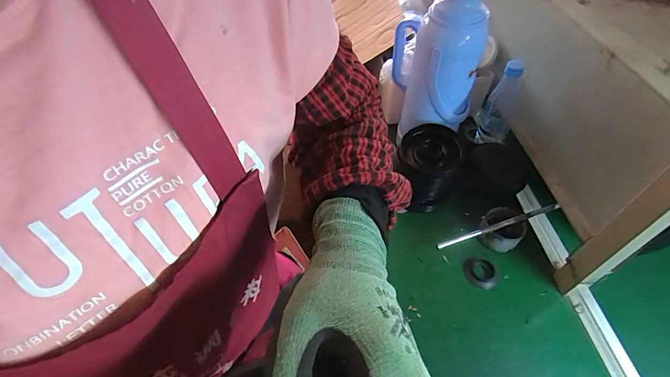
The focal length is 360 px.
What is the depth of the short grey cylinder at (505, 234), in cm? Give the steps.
Opposite edges: (479, 227), (527, 227)
Actual size ≈ 9.3 cm
Size in pixels = 527 - 479 = 48 px
Distance from the camera = focal length * actual size / size in pixels = 360 * 9.3 / 48 = 69.8 cm
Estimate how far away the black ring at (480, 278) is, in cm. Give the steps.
Opposite edges: (463, 273), (496, 273)
Actual size ≈ 6.2 cm
Size in pixels = 496 - 463 = 33 px
Distance from the camera = focal length * actual size / size in pixels = 360 * 6.2 / 33 = 67.6 cm
